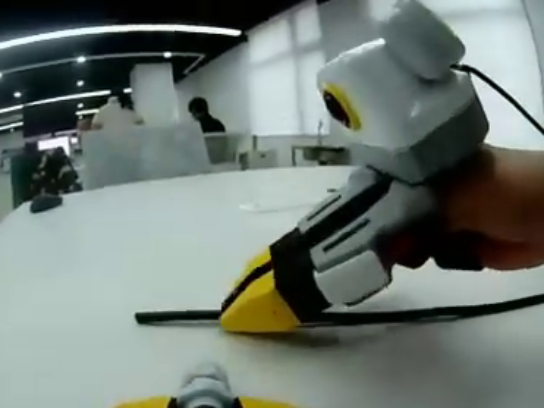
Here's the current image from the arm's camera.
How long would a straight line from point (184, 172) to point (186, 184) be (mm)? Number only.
219
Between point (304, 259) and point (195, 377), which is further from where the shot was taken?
point (304, 259)
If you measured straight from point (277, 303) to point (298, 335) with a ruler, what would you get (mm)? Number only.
37
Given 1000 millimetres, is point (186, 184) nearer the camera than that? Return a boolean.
True
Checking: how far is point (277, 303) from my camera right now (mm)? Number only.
150
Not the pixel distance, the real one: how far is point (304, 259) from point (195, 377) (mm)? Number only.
77
